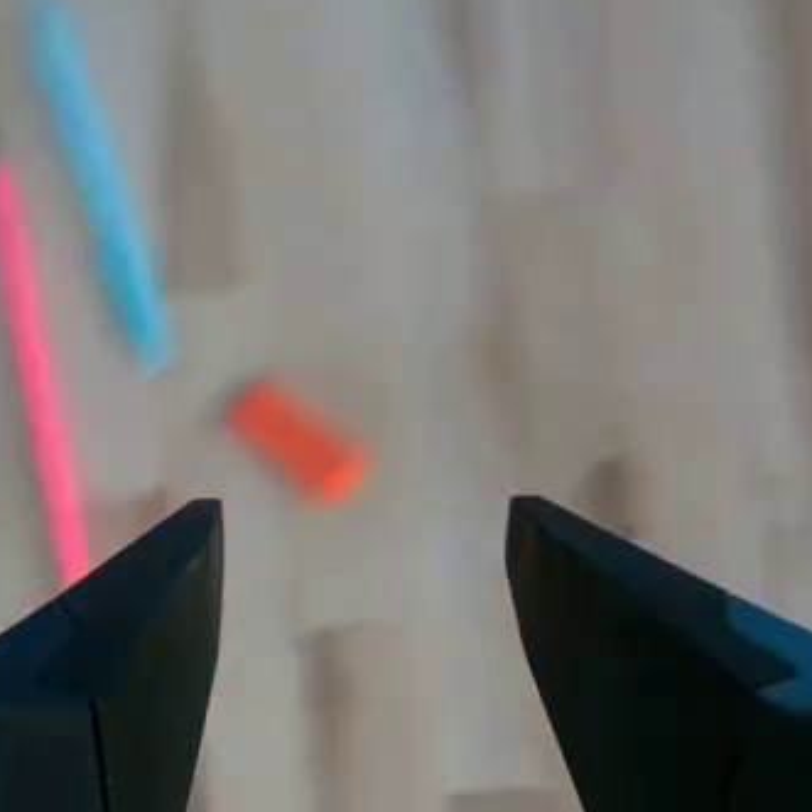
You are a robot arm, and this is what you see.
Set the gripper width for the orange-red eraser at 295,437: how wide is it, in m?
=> 0.027 metres
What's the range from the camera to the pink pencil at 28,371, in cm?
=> 29.5 centimetres
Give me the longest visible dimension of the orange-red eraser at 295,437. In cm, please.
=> 5.4 centimetres
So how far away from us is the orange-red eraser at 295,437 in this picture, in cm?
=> 28.2 centimetres
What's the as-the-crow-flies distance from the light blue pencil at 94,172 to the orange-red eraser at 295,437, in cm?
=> 12.2 centimetres
